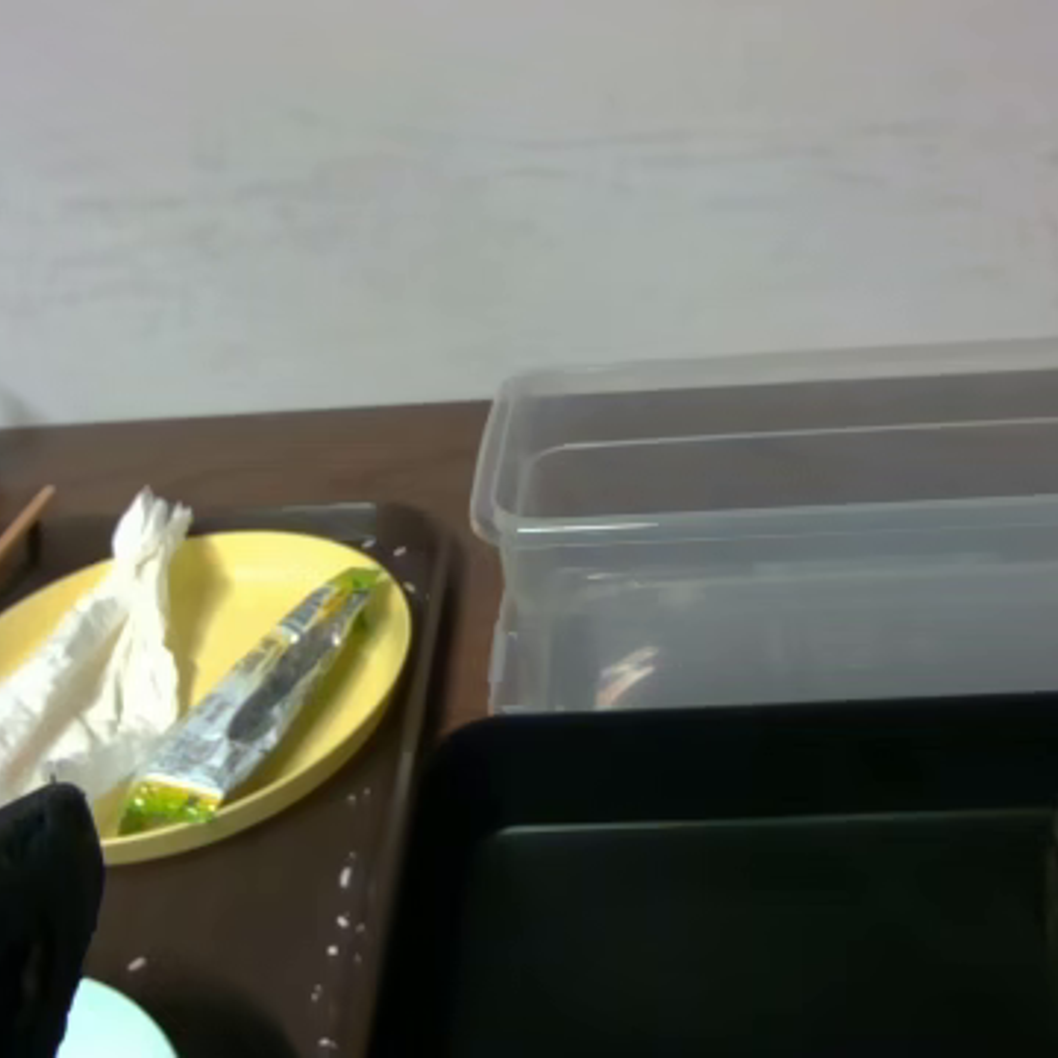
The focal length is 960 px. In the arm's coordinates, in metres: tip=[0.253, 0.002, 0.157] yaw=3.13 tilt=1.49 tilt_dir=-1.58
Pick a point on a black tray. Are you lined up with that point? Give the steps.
Black tray: pixel (712, 880)
Going straight down, the gripper lands: below the picture
Error right in the picture ≈ 0.028 m
Error up in the picture ≈ 0.130 m
Picture right, in the arm's axes = (cos(yaw), sin(yaw)) = (cos(3.13), sin(3.13)) = (-1.000, 0.012)
Picture up, in the arm's axes = (-sin(yaw), cos(yaw)) = (-0.012, -1.000)
Move = error right * picture right + error up * picture up = 0.028 * (-1.000, 0.012) + 0.130 * (-0.012, -1.000) = (-0.030, -0.130) m
Goal = tip + move = (0.253, 0.002) + (-0.030, -0.130) = (0.223, -0.128) m
Distance to move = sqrt((-0.030)^2 + (-0.130)^2) = 0.133 m
Lined up (within 0.02 m)? 0.133 >= 0.02, so no
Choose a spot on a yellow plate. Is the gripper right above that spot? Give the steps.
Yellow plate: pixel (248, 574)
Going straight down, the gripper lands: below the picture
Error right in the picture ≈ -0.153 m
Error up in the picture ≈ 0.292 m
Picture right, in the arm's axes = (cos(yaw), sin(yaw)) = (cos(3.13), sin(3.13)) = (-1.000, 0.012)
Picture up, in the arm's axes = (-sin(yaw), cos(yaw)) = (-0.012, -1.000)
Move = error right * picture right + error up * picture up = -0.153 * (-1.000, 0.012) + 0.292 * (-0.012, -1.000) = (0.149, -0.294) m
Goal = tip + move = (0.253, 0.002) + (0.149, -0.294) = (0.402, -0.292) m
Distance to move = sqrt(0.149^2 + (-0.294)^2) = 0.330 m
Lined up (within 0.02 m)? 0.330 >= 0.02, so no
